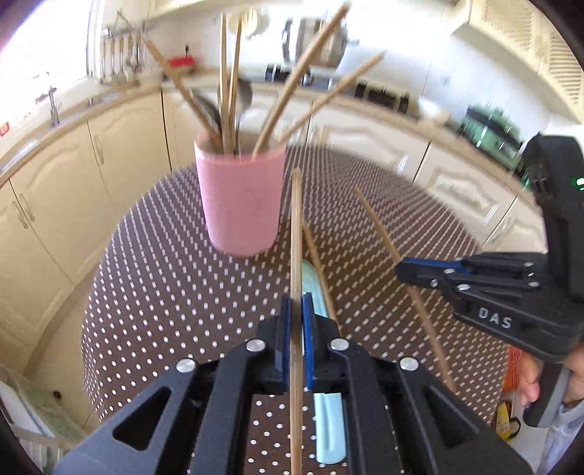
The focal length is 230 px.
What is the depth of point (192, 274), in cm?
20.9
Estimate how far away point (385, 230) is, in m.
0.29
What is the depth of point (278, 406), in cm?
13.7
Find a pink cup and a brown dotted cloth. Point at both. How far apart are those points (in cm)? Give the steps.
Pink cup: pixel (240, 188), depth: about 17.4 cm
Brown dotted cloth: pixel (167, 299), depth: about 18.5 cm
Gap across the image: about 12.4 cm
Depth gap = 18.5 - 17.4 = 1.1 cm
Total distance = sqrt(gap across the image^2 + depth gap^2) = sqrt(12.4^2 + 1.1^2) = 12.4 cm
